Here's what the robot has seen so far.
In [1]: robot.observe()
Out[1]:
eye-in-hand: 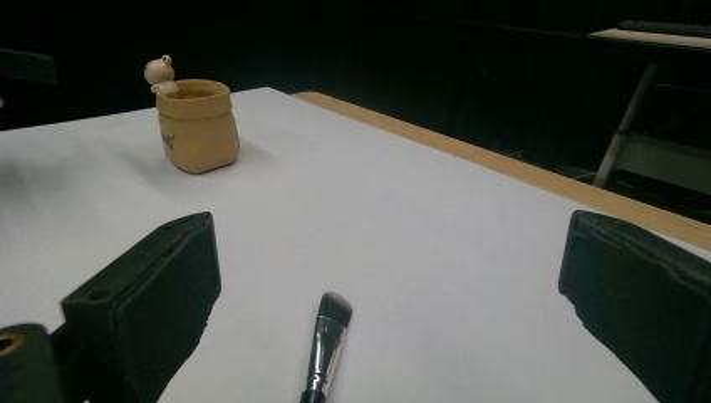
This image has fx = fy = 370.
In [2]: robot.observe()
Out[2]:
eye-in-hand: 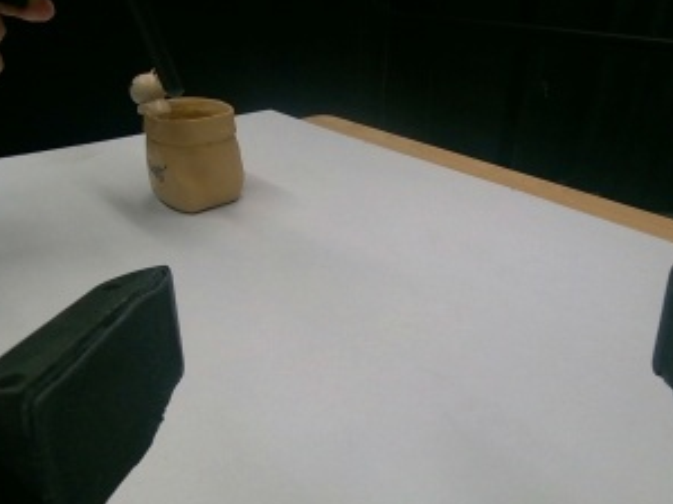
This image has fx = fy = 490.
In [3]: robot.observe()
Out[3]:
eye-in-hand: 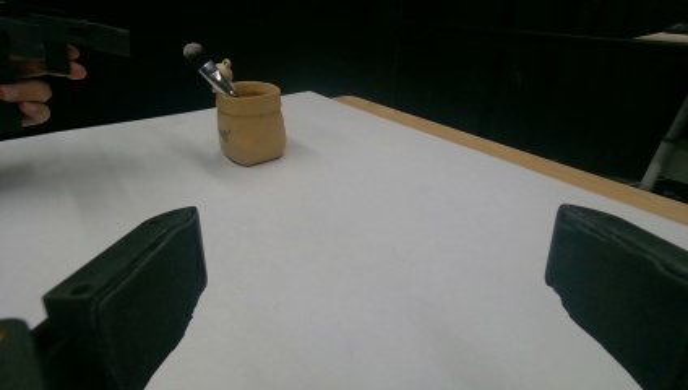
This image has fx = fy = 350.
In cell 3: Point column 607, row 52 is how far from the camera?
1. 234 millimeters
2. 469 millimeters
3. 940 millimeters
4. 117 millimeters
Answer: 3. 940 millimeters
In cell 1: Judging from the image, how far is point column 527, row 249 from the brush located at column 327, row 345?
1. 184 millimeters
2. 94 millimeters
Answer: 1. 184 millimeters
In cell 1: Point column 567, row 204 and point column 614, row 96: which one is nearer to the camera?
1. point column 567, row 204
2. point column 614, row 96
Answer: 1. point column 567, row 204
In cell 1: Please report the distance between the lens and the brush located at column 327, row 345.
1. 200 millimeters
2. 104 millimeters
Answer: 1. 200 millimeters
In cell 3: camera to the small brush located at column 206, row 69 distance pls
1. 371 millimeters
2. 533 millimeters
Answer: 1. 371 millimeters
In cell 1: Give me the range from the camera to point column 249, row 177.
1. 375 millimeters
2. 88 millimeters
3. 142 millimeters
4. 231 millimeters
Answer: 1. 375 millimeters
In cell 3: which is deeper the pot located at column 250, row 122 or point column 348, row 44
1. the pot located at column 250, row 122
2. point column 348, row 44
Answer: 2. point column 348, row 44
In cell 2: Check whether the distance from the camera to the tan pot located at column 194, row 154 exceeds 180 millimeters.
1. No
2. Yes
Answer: 2. Yes
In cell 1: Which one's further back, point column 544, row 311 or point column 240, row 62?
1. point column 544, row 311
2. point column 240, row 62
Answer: 2. point column 240, row 62
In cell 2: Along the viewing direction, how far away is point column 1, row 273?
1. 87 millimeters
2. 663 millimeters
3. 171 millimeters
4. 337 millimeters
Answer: 4. 337 millimeters
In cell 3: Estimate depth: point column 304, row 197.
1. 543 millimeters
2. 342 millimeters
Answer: 2. 342 millimeters
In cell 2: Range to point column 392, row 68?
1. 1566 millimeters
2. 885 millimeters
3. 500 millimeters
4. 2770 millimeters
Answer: 1. 1566 millimeters
